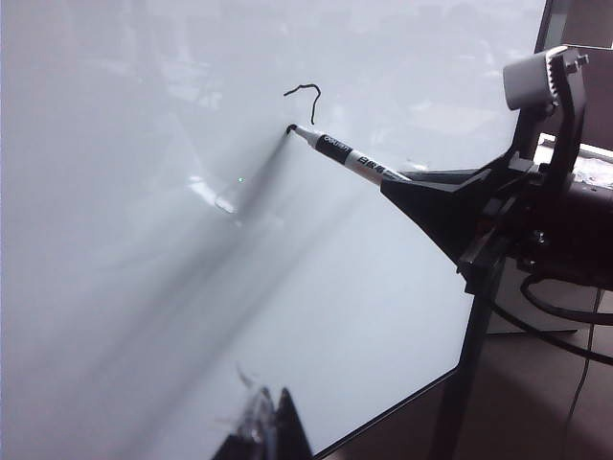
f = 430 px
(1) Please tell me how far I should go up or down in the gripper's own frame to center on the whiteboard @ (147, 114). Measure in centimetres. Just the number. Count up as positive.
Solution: 1.1
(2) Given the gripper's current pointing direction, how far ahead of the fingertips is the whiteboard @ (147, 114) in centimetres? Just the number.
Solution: 20.6
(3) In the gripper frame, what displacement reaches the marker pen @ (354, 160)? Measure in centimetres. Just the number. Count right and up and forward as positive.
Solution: (3.7, -3.1, 24.3)
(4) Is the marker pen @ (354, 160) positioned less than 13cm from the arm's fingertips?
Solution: Nope.
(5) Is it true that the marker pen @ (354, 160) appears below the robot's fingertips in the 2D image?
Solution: Nope.
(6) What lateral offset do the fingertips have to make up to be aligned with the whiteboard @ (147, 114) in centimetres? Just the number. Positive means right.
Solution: -9.6
